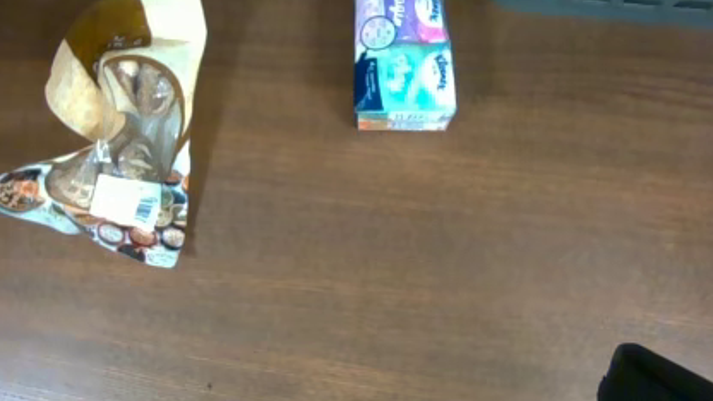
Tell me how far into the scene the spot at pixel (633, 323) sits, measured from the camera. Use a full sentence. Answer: From where the picture was taken, the spot at pixel (633, 323) is about 16.7 in away.
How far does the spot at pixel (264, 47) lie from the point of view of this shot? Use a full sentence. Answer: The estimated depth of the spot at pixel (264, 47) from the camera is 18.4 in.
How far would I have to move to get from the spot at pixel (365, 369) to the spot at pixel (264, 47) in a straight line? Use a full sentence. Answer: A straight line from the spot at pixel (365, 369) to the spot at pixel (264, 47) would be 10.8 in long.
